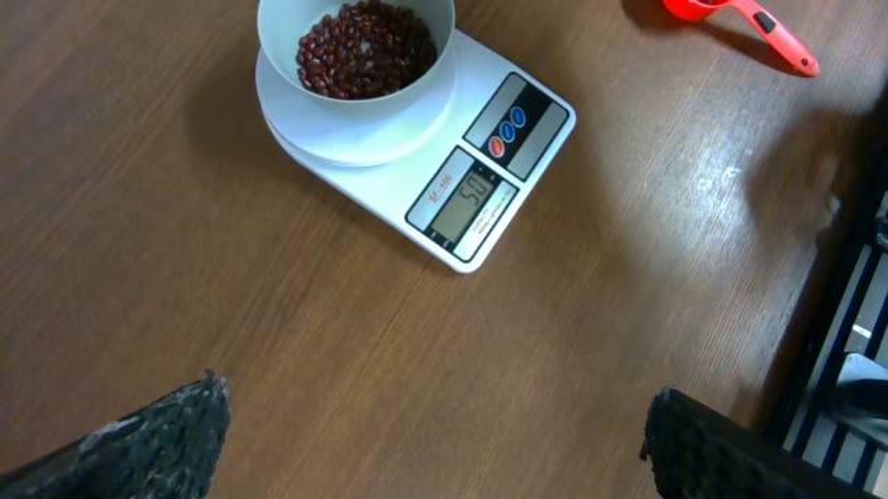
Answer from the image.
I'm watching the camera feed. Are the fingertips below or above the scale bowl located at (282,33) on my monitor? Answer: below
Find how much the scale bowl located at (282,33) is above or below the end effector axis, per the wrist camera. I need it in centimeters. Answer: up 7.1
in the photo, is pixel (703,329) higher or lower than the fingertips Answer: higher
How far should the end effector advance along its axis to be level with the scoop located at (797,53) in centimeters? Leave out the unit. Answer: 32.5
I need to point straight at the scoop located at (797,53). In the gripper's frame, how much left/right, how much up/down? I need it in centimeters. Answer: right 28.5 and up 5.7
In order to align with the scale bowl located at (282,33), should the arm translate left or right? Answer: left
